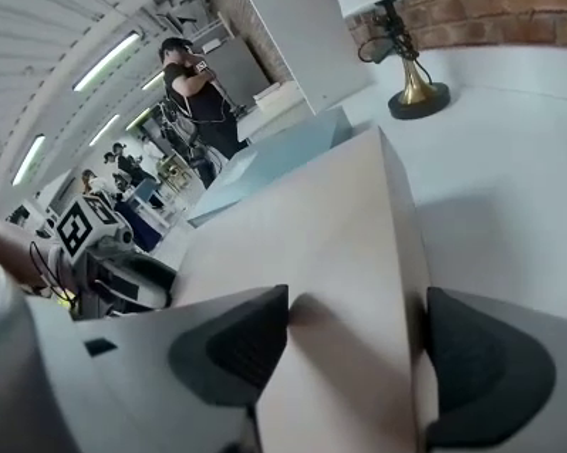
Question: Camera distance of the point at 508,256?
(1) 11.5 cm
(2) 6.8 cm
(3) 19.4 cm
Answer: 1

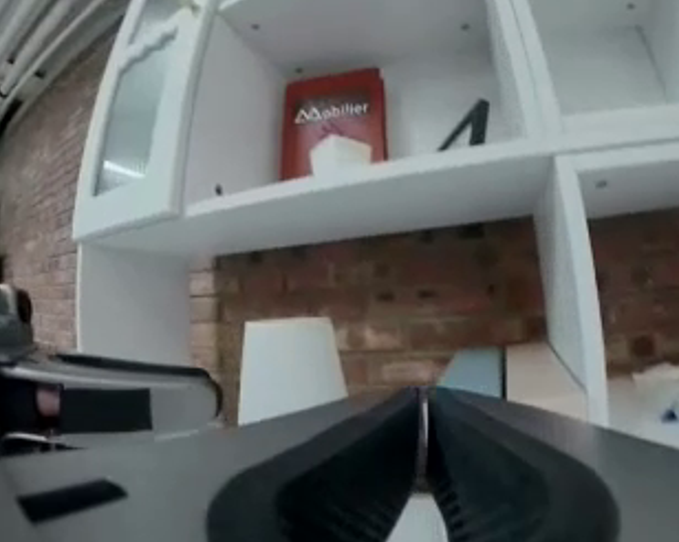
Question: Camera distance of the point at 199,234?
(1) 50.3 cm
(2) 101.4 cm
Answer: 1

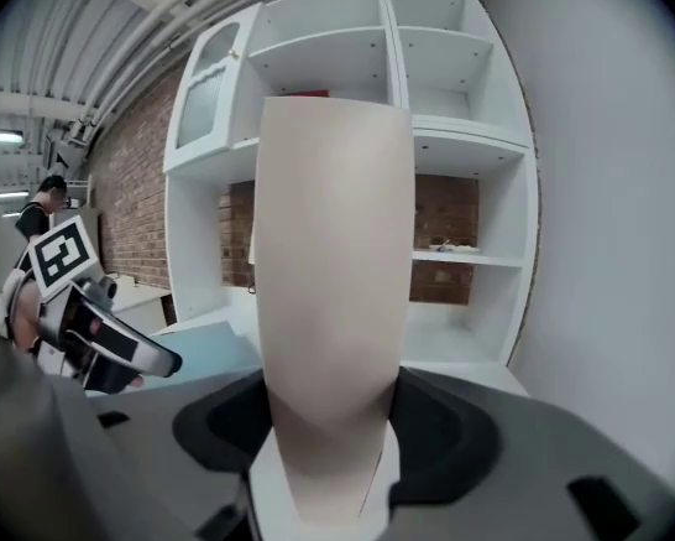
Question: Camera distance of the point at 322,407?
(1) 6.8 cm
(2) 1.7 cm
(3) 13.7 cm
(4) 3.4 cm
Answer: 1

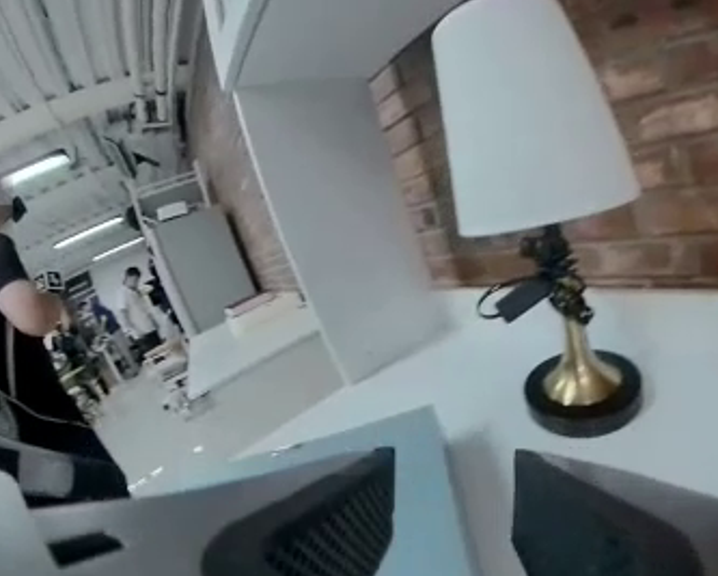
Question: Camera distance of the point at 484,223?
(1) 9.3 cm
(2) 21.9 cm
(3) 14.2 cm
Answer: 2

